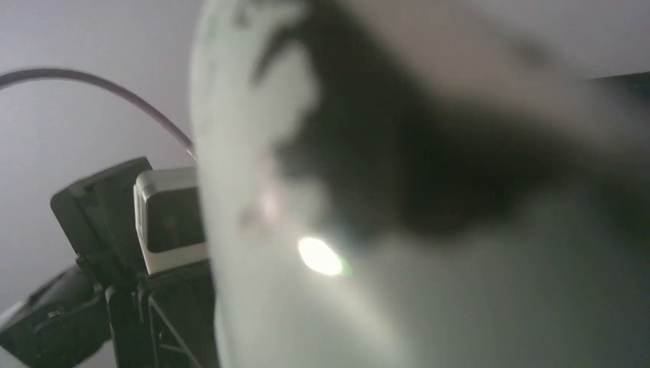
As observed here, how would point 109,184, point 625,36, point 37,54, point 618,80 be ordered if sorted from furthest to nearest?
point 37,54 → point 618,80 → point 625,36 → point 109,184

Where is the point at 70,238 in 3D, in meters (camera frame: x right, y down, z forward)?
(-0.184, 0.039, 0.241)

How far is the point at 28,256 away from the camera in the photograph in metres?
0.542

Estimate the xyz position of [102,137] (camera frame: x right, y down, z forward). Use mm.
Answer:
(-366, -79, 551)

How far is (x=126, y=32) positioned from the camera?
53.8 cm

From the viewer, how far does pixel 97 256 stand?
0.247 metres

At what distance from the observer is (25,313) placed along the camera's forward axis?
9.47 inches

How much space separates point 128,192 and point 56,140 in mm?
417

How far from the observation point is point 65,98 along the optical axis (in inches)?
20.65

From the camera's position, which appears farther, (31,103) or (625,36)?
(31,103)

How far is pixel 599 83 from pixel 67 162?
33.19 inches

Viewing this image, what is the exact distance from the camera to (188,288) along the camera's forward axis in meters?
0.175

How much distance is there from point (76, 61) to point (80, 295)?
0.442 m

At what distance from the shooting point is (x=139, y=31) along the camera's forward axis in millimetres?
544

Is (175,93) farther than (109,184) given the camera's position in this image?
Yes

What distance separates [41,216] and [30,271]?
95 mm

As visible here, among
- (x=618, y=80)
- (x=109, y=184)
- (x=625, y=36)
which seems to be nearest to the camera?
(x=109, y=184)

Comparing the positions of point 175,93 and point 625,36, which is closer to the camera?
point 625,36

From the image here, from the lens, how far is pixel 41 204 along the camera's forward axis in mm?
537

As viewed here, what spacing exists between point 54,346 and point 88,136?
1.341ft

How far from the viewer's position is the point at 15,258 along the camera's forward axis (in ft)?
1.759

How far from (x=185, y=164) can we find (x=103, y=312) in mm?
390

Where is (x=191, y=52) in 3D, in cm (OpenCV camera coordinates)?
(-22.7, -23.1, 57.5)
